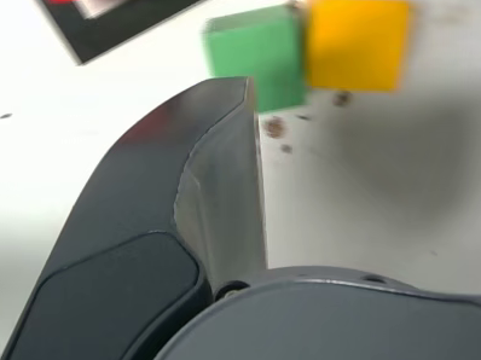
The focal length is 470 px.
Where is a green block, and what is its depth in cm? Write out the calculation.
Location: (258, 42)
Edge pixels: (211, 70), (301, 52)
Span in the image = sqrt((301 - 211)^2 + (70 - 52)^2) = 92 px
True span ≈ 4.1 cm
Distance = focal length * true span / span in the image = 470 * 4.1 / 92 = 20.9 cm
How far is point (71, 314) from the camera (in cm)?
6.5
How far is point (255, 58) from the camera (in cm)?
20.9
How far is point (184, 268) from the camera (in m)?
0.07
